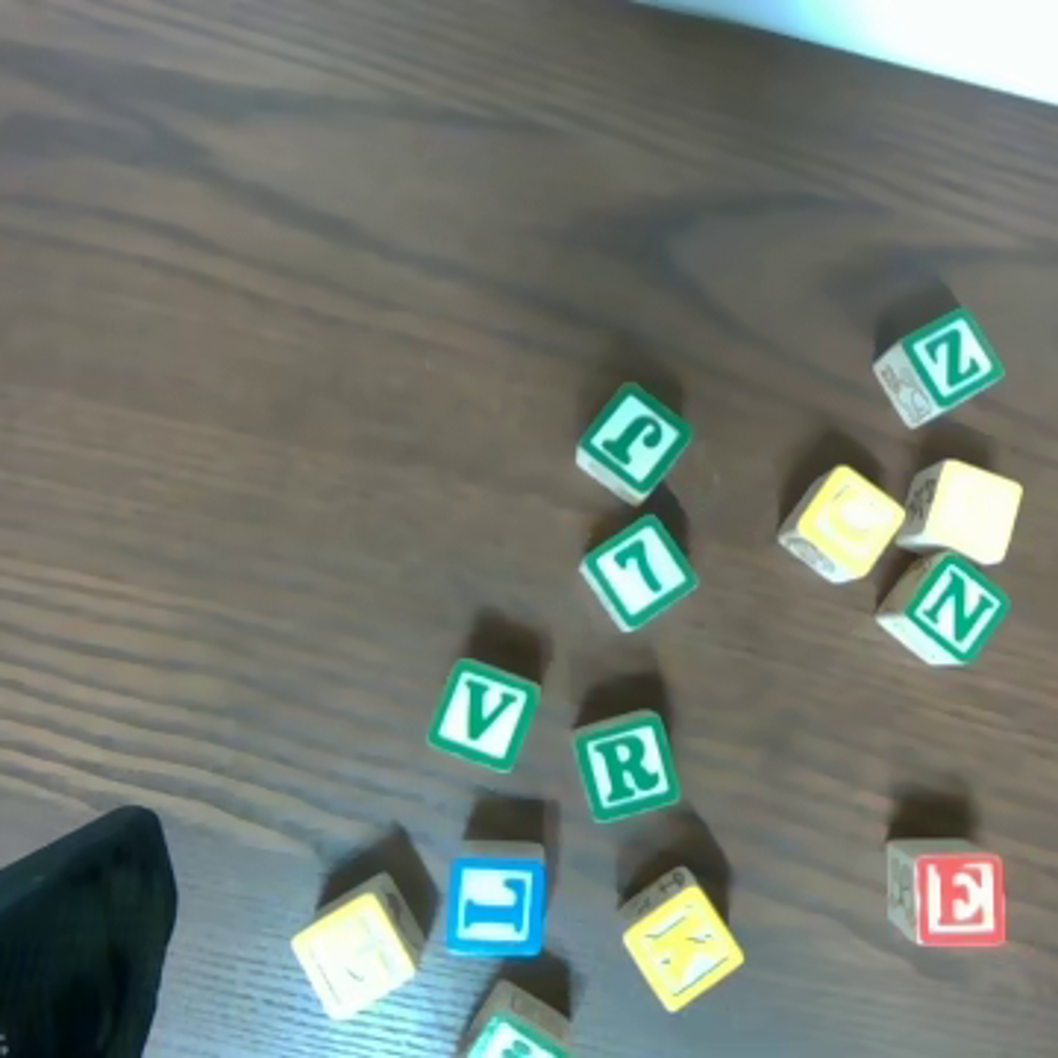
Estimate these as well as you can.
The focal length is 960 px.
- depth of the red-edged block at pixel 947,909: 32.0 centimetres
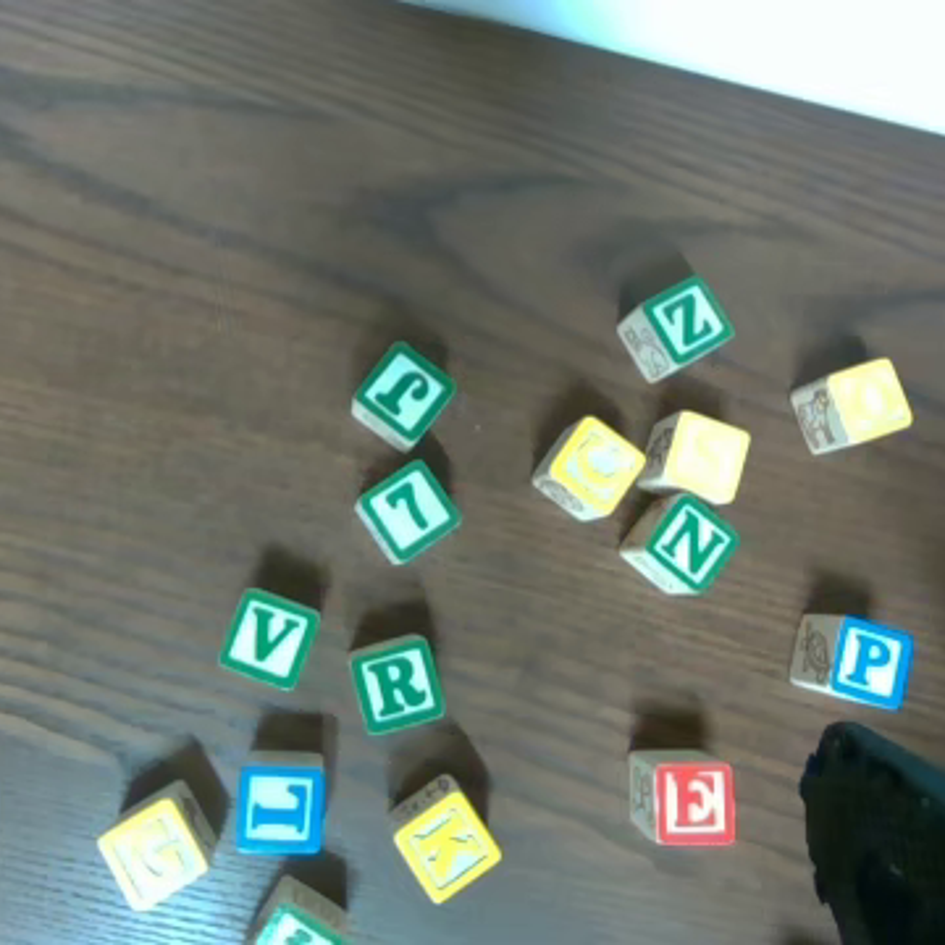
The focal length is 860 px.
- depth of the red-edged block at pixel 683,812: 32.0 centimetres
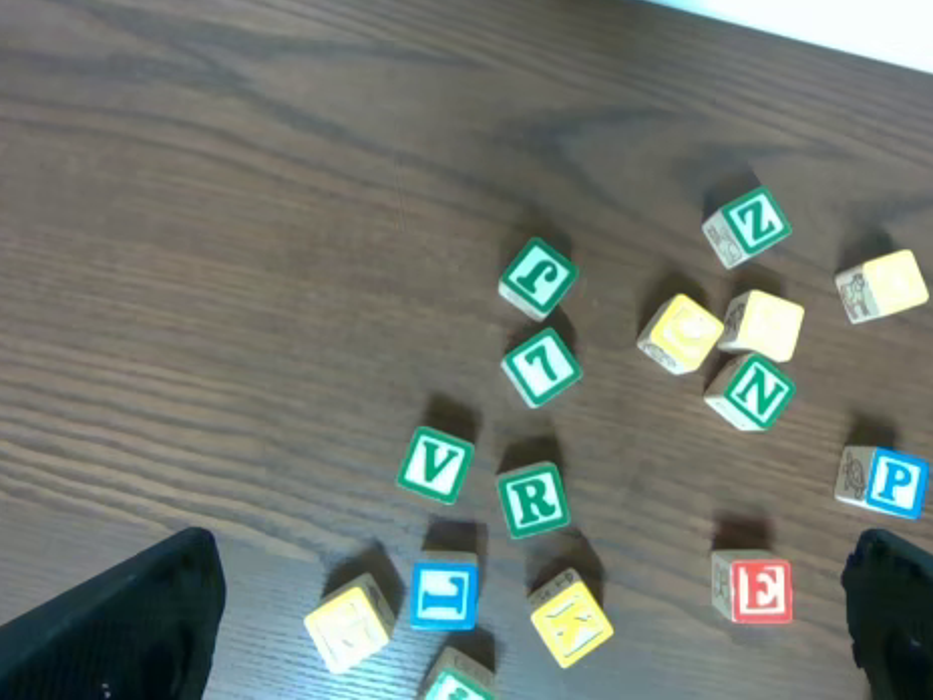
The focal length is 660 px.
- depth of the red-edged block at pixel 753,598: 32.0 centimetres
